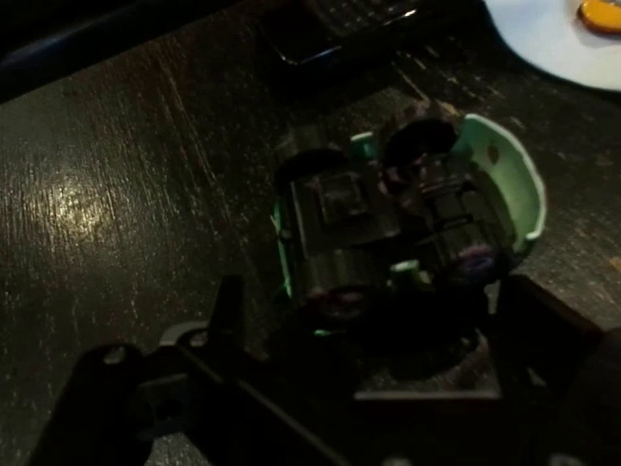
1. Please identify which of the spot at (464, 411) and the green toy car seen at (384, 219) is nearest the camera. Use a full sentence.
Of the spot at (464, 411) and the green toy car seen at (384, 219), the shallower in depth is the spot at (464, 411).
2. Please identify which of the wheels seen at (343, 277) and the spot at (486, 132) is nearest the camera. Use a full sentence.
Of the wheels seen at (343, 277) and the spot at (486, 132), the shallower in depth is the wheels seen at (343, 277).
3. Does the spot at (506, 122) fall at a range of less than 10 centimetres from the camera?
no
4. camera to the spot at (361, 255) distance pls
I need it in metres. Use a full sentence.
Seen from the camera, the spot at (361, 255) lies at a depth of 0.127 metres.
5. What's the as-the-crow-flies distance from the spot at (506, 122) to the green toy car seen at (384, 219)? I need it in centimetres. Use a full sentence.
A string stretched from the spot at (506, 122) to the green toy car seen at (384, 219) would measure 11.0 centimetres.
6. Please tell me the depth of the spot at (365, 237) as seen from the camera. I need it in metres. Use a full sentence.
The spot at (365, 237) appears at a camera distance of 0.132 metres.
